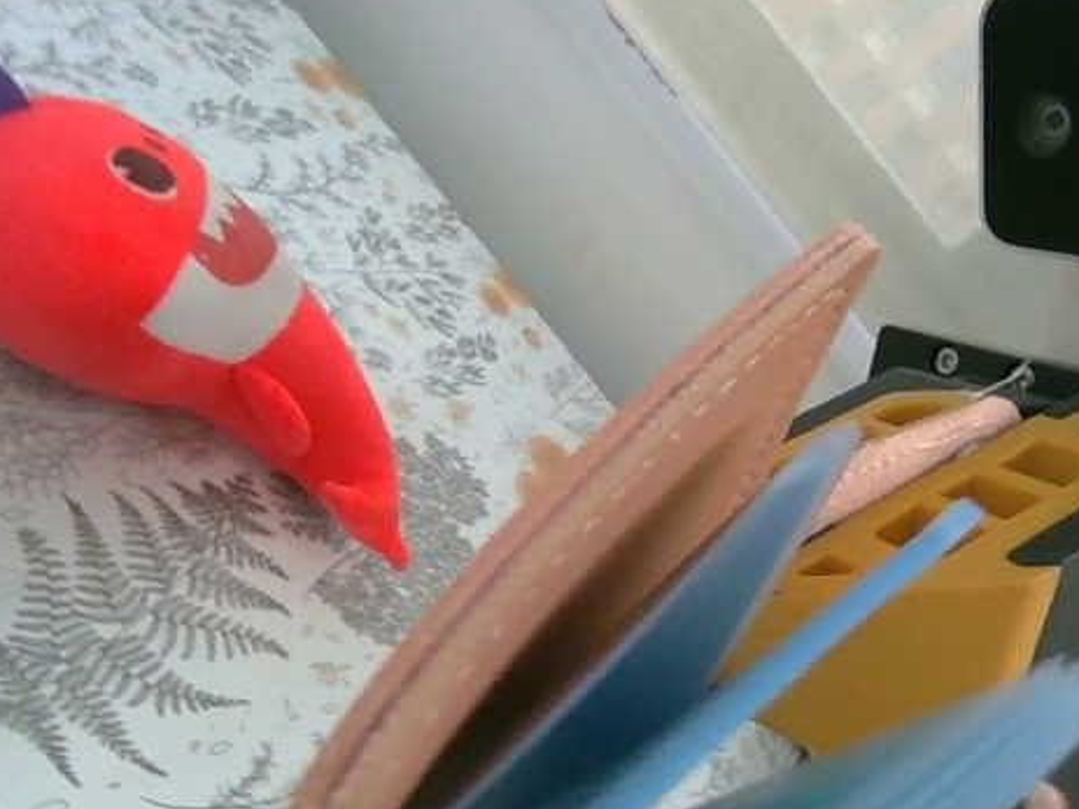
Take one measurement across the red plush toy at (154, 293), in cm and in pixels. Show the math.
True size ≈ 9.1 cm
Edge pixels: (99, 393), (217, 181)
Size in pixels = √((217 - 99)² + (393 - 181)²) = 243 px
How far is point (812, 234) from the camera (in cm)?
70.2
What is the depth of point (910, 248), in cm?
67.6
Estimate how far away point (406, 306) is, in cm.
56.8
